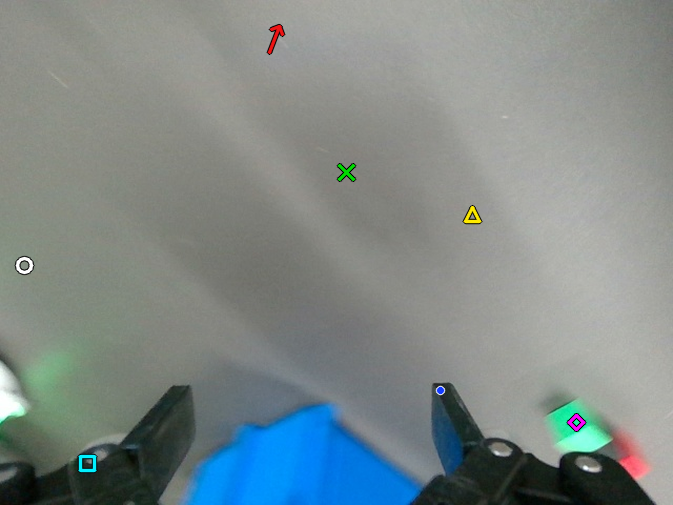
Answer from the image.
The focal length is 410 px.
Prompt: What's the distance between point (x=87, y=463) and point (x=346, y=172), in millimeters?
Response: 263

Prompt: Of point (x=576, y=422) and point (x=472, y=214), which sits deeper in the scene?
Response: point (x=576, y=422)

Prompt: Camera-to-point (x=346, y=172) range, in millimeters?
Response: 326

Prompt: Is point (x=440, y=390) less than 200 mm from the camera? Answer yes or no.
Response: yes

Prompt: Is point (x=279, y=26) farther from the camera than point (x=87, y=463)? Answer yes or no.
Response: yes

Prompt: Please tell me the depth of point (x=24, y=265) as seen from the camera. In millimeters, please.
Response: 426

